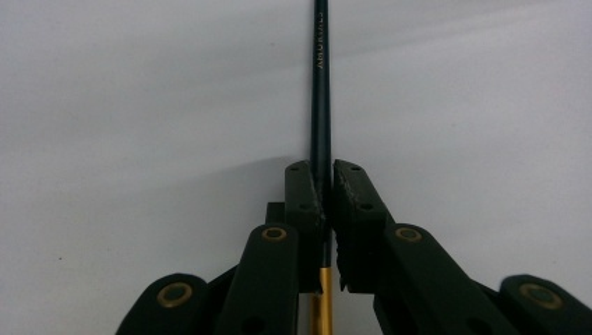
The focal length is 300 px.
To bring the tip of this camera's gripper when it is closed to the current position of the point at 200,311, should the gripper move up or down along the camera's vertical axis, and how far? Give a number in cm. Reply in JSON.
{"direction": "down", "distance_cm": 1.9}

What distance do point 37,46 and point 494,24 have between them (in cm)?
18.2

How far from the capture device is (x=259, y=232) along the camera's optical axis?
7.2cm

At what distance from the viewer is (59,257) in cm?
10.8

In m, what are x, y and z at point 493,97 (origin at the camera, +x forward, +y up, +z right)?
(0.114, 0.027, 0.076)

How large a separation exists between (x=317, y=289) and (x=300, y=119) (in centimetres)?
6.1

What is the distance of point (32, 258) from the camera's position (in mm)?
108

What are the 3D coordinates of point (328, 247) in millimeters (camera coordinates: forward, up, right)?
(90, -24, 10)

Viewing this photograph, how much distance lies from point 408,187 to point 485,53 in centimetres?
6.2

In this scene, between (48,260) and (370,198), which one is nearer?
(370,198)

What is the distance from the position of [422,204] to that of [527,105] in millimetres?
56

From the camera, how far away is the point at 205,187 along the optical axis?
0.11 metres

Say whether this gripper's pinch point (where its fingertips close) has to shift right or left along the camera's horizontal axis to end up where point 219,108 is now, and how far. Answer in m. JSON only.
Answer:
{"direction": "left", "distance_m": 0.039}

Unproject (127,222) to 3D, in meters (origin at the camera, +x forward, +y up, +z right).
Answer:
(0.109, -0.020, -0.061)

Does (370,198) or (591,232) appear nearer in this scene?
(370,198)

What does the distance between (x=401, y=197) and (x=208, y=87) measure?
83mm

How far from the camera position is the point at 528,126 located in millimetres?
113

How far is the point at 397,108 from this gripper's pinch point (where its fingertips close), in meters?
0.04

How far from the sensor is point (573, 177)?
0.11 meters

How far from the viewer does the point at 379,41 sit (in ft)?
0.39

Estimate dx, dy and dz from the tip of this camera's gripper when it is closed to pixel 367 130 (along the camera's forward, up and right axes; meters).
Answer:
(0.001, 0.020, 0.017)

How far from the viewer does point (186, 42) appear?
0.12 meters

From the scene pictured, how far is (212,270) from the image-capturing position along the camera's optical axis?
107mm
